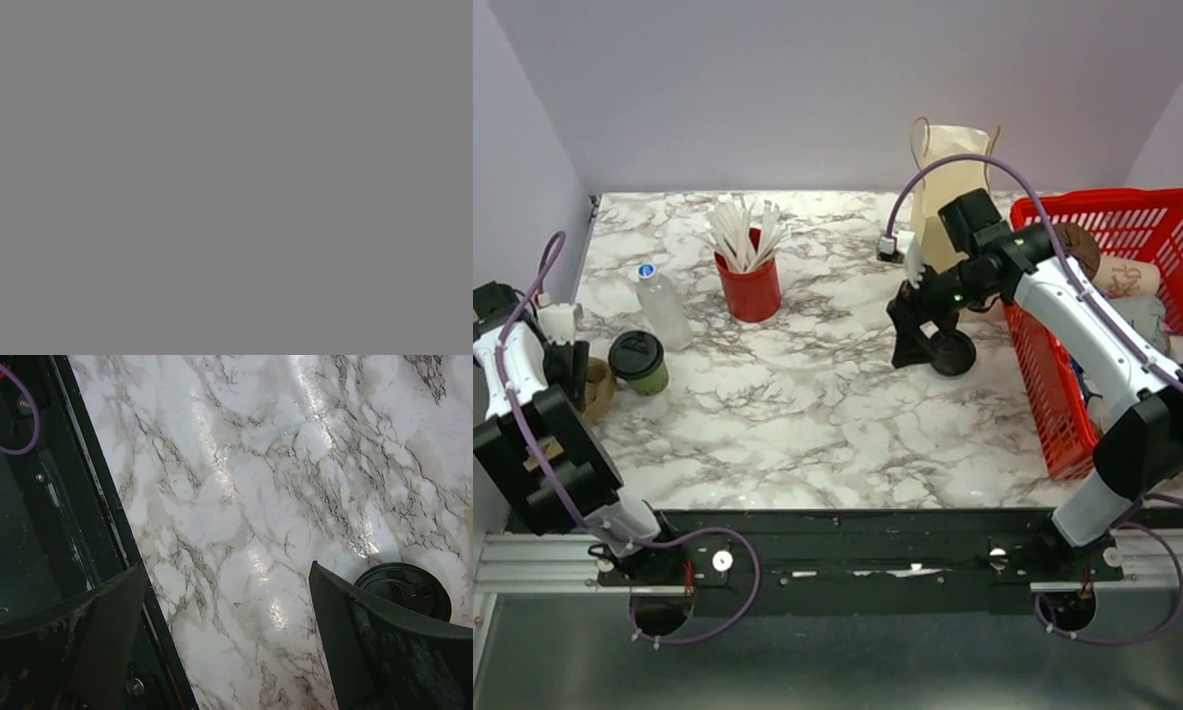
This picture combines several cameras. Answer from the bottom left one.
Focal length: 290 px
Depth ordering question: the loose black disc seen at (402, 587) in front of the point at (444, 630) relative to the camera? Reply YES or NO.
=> NO
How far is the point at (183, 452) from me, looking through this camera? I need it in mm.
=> Roughly 356mm from the viewpoint.
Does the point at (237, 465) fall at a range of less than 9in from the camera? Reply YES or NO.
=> NO
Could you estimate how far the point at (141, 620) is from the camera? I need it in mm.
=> Looks like 410mm.
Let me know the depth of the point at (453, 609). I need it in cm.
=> Roughly 29.8cm.
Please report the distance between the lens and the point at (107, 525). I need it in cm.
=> The point at (107, 525) sits about 40.6cm away.
